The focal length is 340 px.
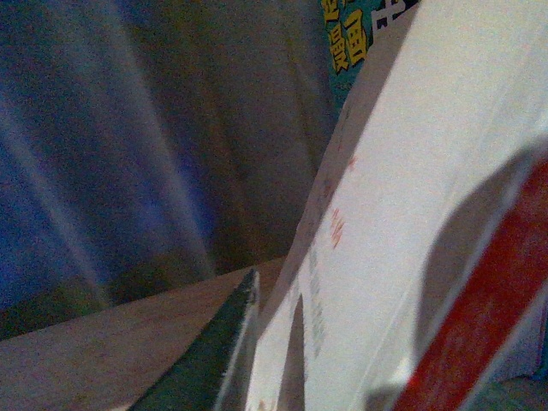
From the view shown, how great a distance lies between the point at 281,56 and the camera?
38.5cm

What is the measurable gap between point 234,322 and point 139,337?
25.4cm

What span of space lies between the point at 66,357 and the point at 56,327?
64 mm

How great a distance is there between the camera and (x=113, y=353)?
280 millimetres

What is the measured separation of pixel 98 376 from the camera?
25.9 centimetres

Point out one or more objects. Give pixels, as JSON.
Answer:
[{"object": "teal cover", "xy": [360, 43]}, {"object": "paperback", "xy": [410, 215]}]

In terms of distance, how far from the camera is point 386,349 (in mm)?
68

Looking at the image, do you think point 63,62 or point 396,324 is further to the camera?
point 63,62

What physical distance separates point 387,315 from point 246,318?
0.100 feet

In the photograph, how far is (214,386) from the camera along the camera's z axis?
0.060m

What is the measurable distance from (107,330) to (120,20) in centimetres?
29.7

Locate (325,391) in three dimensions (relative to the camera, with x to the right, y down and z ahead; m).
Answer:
(0.013, 0.044, 0.082)

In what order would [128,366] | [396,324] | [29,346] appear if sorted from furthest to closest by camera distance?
[29,346] > [128,366] > [396,324]

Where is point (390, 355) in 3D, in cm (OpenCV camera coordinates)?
(2.3, 2.9, 6.7)

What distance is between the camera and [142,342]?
0.285 metres

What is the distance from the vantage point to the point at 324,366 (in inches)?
3.42

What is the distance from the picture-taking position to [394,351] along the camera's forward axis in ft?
0.216
